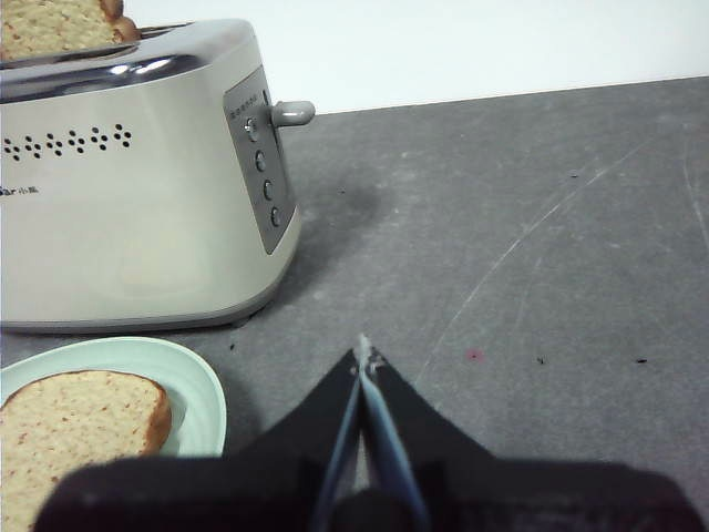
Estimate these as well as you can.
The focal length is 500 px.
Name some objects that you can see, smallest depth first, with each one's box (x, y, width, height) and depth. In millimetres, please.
bread slice: [0, 370, 172, 162], 271 mm
white toaster: [0, 20, 315, 312], 286 mm
light green plate: [1, 337, 225, 120], 293 mm
bread slice: [0, 0, 140, 60], 341 mm

